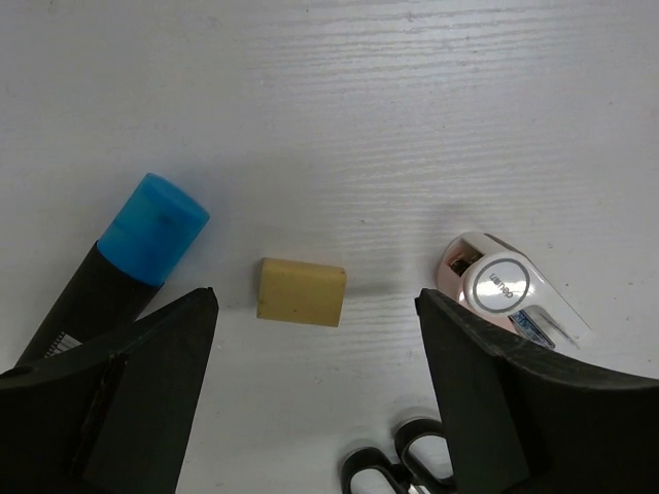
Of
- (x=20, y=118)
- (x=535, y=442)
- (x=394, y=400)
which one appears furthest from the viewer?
(x=394, y=400)

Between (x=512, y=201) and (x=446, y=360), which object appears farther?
(x=512, y=201)

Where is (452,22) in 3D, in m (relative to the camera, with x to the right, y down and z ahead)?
(0.042, -0.080, 0.139)

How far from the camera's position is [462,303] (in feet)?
0.479

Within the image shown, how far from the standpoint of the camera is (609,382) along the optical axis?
0.061 meters

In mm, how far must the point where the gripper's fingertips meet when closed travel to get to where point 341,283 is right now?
11

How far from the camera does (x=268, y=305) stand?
0.501ft

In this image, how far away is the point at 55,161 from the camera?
0.467 ft

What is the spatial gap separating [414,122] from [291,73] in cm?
4.7

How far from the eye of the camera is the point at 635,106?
15.2cm

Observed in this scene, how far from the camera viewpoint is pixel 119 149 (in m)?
0.143

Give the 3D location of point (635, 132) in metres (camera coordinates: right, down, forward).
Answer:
(0.118, -0.047, 0.155)

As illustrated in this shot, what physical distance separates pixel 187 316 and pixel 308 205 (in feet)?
0.200

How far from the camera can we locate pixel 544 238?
0.166 m

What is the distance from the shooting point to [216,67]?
0.138 m

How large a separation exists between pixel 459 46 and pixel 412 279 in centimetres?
8.8

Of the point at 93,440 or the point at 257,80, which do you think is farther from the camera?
the point at 257,80

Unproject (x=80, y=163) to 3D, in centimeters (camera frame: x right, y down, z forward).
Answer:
(-9.0, -3.2, 14.3)

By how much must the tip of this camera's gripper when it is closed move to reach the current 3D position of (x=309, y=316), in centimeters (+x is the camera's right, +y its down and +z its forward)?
(-0.3, 0.8, 0.6)

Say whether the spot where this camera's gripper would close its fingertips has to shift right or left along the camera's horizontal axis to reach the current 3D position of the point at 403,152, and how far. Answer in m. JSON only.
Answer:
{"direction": "right", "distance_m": 0.032}

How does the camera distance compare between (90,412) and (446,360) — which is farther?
(446,360)

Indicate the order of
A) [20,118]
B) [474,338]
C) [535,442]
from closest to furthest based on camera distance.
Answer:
[535,442], [474,338], [20,118]

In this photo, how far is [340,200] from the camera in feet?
0.507

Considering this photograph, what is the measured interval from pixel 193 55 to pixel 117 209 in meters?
0.062

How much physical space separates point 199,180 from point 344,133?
2.21 inches

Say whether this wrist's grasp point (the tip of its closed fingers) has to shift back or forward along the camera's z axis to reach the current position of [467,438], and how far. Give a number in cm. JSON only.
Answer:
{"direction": "back", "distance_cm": 5.3}
